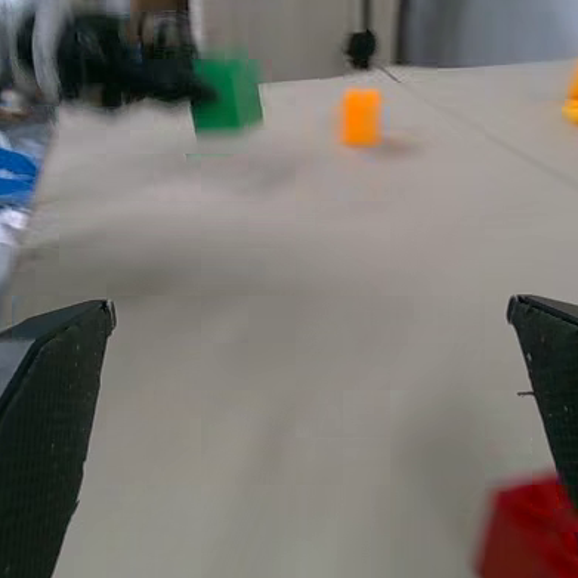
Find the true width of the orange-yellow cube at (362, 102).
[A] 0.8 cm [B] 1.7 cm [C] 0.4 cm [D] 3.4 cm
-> [D] 3.4 cm
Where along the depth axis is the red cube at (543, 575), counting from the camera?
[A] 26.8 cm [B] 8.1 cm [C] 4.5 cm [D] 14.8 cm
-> [D] 14.8 cm
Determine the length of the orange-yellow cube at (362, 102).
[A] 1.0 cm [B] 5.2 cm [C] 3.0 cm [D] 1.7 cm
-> [B] 5.2 cm
